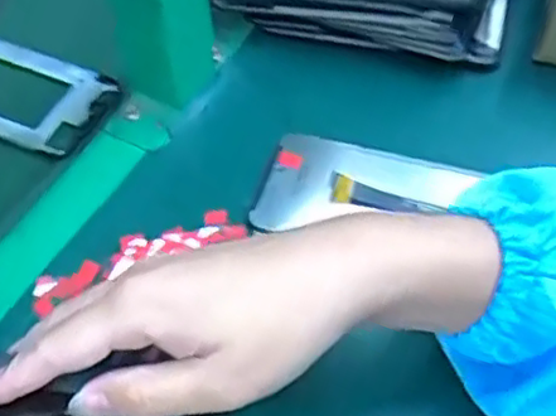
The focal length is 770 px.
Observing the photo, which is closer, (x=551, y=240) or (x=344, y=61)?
(x=551, y=240)

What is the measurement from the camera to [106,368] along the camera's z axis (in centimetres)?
30.3

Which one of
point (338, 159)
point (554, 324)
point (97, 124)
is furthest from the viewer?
point (97, 124)

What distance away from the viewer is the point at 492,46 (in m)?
0.501

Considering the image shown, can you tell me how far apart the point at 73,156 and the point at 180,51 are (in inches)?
3.92

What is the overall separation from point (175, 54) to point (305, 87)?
88 millimetres

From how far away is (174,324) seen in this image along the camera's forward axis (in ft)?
0.948

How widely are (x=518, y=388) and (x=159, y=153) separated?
25.9 centimetres

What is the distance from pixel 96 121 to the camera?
1.654 ft

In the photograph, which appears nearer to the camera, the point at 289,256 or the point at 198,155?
the point at 289,256

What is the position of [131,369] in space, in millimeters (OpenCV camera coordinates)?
(-58, 64, 301)

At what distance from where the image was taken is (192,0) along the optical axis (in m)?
0.445

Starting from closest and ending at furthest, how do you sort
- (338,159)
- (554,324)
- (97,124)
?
(554,324) → (338,159) → (97,124)

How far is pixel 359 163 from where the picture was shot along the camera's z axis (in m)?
0.453

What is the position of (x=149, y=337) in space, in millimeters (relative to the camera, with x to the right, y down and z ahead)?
(-50, 50, 295)

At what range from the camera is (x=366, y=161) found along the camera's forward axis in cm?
45.6

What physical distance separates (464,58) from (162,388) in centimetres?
30.6

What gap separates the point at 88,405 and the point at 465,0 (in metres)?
0.324

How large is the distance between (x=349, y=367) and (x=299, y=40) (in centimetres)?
23.1

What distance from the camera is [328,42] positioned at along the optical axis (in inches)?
20.24

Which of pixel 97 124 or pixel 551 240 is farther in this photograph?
pixel 97 124

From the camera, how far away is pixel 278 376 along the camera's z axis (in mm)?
293

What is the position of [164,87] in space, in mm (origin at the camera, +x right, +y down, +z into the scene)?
(-71, -75, 480)
